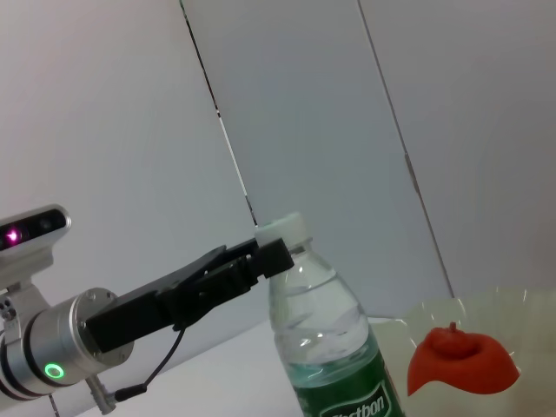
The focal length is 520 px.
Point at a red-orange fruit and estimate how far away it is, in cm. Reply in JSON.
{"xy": [456, 360], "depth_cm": 41.5}
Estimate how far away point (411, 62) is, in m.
0.581
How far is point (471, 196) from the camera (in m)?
0.570
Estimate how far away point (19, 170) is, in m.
0.775
